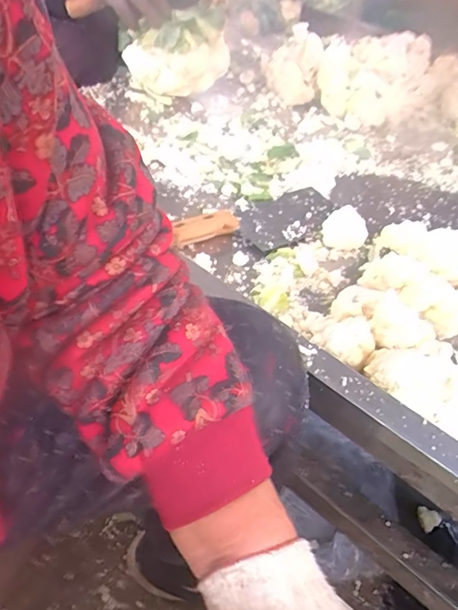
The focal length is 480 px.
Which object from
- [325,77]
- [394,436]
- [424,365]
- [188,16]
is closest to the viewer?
[394,436]

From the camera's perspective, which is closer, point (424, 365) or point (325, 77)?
point (424, 365)

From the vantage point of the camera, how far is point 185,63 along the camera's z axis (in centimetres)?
81.2

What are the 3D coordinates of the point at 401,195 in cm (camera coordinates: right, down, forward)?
(28.5, -18.0, 79.4)

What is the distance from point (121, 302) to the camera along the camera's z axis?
287 mm

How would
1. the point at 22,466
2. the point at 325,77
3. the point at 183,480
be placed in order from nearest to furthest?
1. the point at 183,480
2. the point at 22,466
3. the point at 325,77

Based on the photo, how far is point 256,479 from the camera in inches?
10.84

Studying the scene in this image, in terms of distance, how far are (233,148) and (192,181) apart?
128 millimetres

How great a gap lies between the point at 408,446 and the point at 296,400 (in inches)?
4.08

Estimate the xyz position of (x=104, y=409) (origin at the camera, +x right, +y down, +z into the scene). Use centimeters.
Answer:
(-7.4, 6.2, 28.7)

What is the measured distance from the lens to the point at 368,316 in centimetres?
50.7

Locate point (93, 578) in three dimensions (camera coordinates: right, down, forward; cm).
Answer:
(-19.4, 39.1, 68.8)

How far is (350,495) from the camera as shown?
572mm

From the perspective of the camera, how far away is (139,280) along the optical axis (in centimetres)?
29.3

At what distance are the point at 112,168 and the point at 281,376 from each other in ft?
0.614

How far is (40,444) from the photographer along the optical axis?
1.157 ft

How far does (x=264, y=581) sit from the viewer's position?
0.802 ft

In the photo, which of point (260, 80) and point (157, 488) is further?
point (260, 80)

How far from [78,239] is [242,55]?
1062mm

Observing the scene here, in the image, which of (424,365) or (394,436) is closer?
(394,436)

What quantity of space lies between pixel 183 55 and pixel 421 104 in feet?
2.154

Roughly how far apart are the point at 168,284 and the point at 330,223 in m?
0.426

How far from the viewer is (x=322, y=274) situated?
609 millimetres
